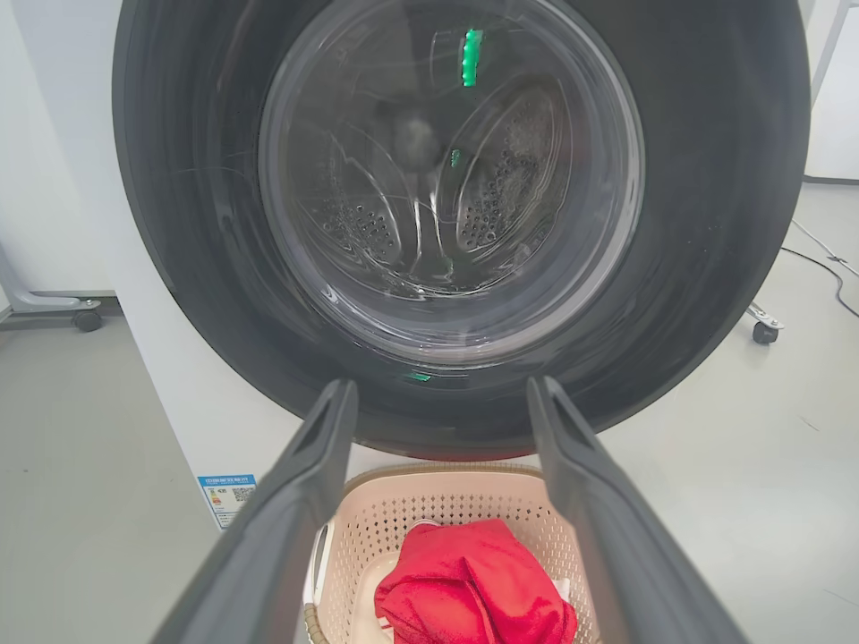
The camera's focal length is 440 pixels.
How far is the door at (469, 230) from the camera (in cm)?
29.0
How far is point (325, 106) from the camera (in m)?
0.325
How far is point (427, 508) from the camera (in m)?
0.495
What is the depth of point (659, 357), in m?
0.346
